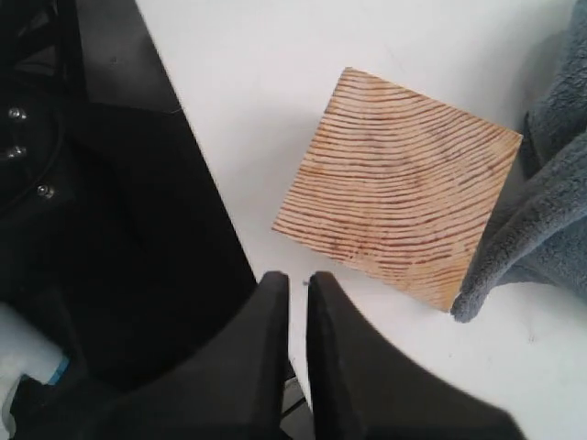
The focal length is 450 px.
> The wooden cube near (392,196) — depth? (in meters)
0.185 m
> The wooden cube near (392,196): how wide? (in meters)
0.078 m
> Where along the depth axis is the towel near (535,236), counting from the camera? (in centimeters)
20.1 cm
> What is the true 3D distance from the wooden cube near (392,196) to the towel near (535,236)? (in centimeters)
7.0 cm
